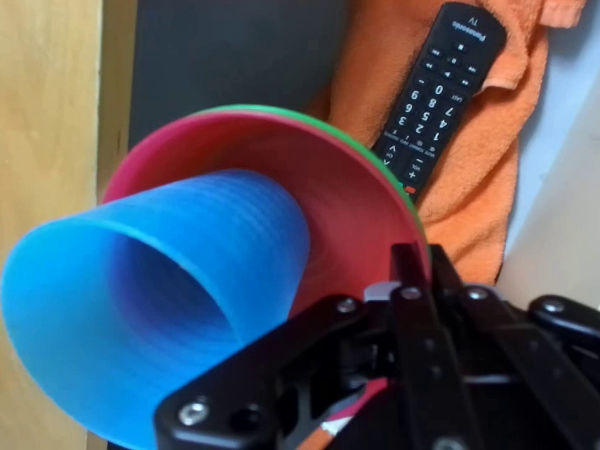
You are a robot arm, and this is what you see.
Input: Checking: how far is point (36,35) from my camera right now? Roughly is fine.
Output: 20 cm
Input: Say the depth of point (557,375). Roughly is fine.
Output: 8 cm
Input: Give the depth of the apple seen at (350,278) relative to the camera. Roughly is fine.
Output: Not in frame
